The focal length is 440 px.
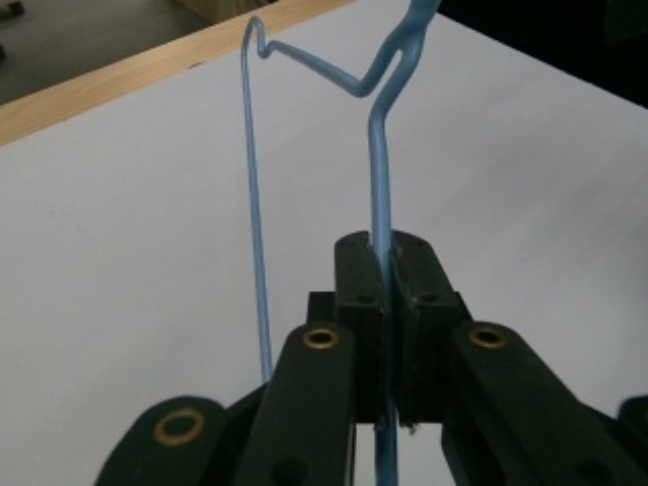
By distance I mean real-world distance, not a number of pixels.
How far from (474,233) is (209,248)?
18.0 cm

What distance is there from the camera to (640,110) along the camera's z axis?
384mm

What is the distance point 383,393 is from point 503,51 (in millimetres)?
459

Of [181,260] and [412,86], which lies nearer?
[181,260]

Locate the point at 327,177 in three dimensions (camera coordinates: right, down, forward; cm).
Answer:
(0.2, -5.0, 33.3)

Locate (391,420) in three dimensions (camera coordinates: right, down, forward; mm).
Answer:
(14, 36, 88)

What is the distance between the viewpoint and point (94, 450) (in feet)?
0.71

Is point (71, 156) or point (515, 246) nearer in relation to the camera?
point (515, 246)

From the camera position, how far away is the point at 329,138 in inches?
14.18

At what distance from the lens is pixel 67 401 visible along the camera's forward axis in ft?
0.76

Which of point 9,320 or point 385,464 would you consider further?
point 9,320

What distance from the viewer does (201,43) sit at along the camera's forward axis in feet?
1.59

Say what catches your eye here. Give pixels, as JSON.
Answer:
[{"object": "blue hanger", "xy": [377, 173]}]

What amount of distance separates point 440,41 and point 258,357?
1.246ft

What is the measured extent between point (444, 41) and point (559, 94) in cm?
13.0

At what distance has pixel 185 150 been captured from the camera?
13.84 inches

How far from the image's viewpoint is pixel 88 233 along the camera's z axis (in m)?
0.30

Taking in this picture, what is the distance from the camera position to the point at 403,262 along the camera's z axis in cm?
9.3
